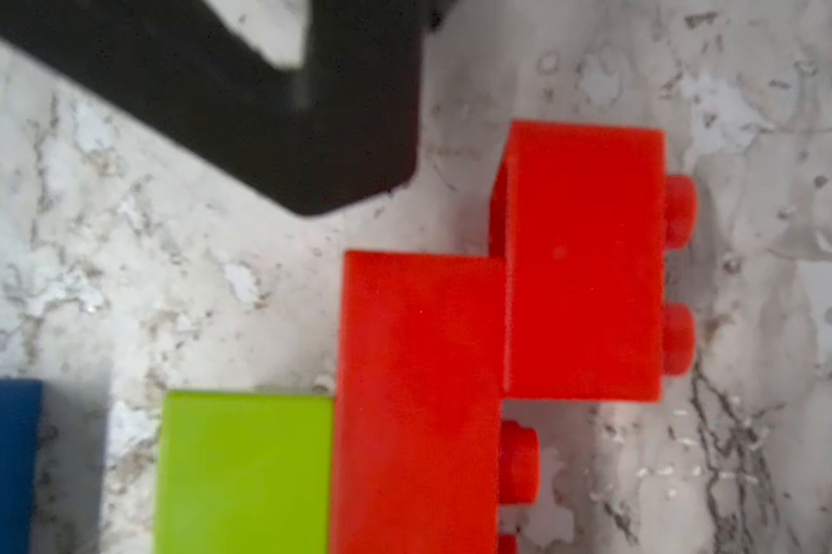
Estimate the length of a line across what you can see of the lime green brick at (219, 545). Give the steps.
Actual size: about 1.9 cm
Edge pixels: (154, 543), (325, 550)
Size in pixels = sqrt((325 - 154)^2 + (550 - 543)^2) = 171 px
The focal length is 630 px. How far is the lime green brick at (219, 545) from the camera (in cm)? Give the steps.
Distance = focal length * actual size / size in pixels = 630 * 1.9 / 171 = 7.0 cm
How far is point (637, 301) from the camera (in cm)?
7.5
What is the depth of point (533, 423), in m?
0.104
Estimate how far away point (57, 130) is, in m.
0.101
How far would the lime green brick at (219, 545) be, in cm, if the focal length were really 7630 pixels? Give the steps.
Distance = focal length * actual size / size in pixels = 7630 * 1.9 / 171 = 84.8 cm
